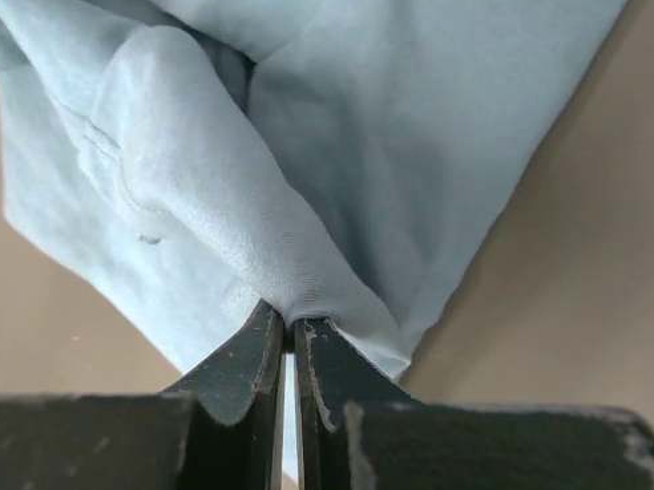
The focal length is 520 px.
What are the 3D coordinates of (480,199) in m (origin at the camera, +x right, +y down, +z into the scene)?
(0.054, -0.016, 0.185)

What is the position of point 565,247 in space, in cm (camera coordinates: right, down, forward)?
(8.0, 0.1, 17.8)

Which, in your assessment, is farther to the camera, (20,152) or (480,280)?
(20,152)

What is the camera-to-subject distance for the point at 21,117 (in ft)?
0.821

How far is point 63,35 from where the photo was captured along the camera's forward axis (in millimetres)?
190

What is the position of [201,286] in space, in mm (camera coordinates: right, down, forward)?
(-57, 19, 237)

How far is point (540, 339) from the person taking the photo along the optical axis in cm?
18.9

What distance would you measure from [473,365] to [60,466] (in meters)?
0.190

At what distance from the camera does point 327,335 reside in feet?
0.343

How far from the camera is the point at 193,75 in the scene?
0.166m

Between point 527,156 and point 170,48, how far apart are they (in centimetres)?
12.6

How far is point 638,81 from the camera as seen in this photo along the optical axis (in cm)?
15.8

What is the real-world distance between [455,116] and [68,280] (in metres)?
0.255

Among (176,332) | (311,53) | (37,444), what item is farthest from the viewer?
(176,332)

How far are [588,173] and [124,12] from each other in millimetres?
212

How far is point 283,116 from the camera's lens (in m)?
0.205

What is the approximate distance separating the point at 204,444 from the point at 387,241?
6.41 inches

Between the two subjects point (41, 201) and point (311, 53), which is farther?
point (41, 201)

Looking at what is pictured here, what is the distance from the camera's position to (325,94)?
0.642 ft

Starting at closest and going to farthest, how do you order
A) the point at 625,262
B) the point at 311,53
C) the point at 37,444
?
1. the point at 37,444
2. the point at 625,262
3. the point at 311,53

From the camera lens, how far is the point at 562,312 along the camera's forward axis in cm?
18.4

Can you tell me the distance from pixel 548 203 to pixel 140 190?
135mm

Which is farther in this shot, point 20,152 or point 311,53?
point 20,152
